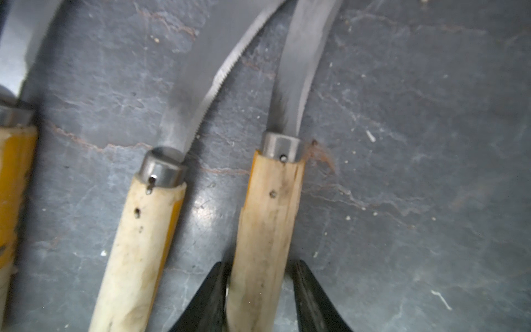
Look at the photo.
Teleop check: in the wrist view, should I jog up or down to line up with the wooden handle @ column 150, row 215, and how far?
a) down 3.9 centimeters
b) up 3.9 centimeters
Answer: b
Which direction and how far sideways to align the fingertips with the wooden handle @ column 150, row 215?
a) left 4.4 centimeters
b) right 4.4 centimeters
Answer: a
